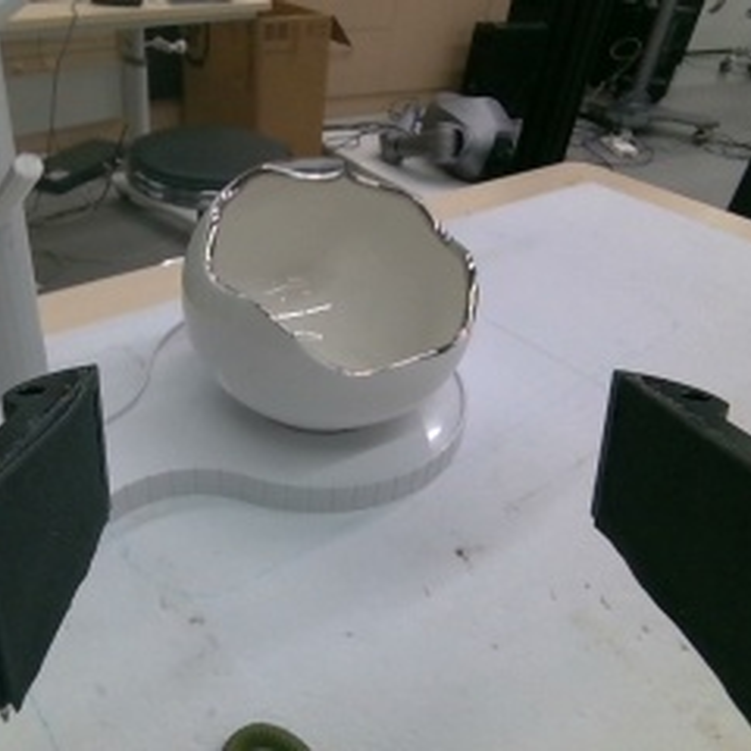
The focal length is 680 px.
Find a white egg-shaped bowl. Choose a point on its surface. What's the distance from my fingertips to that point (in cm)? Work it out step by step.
Where the fingertips would meet: pixel (342, 420), depth ≈ 11.4 cm
White egg-shaped bowl: pixel (326, 273), depth ≈ 35.4 cm
Ahead = object depth - fingertip depth = 35.4 - 11.4 = 24.0 cm
Right of the fingertips ≈ 1.2 cm
Down from the fingertips ≈ -6.1 cm
Total distance = √(ahead² + right² + down²) = √(24.0² + 1.2² + (-6.1)²) = 24.8 cm
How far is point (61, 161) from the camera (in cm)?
215.4
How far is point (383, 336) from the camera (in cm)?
33.8
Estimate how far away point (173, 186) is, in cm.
118.7
